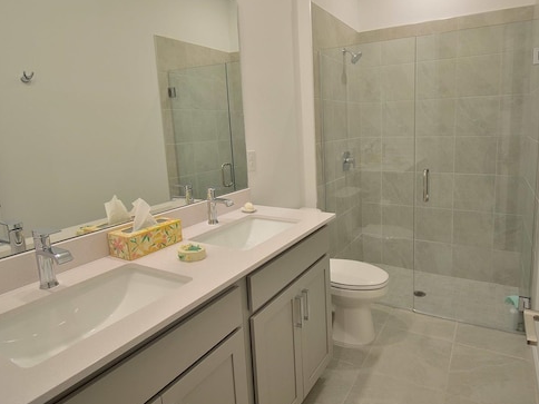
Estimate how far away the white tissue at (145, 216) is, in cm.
136.4
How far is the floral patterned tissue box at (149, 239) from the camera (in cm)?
128.5
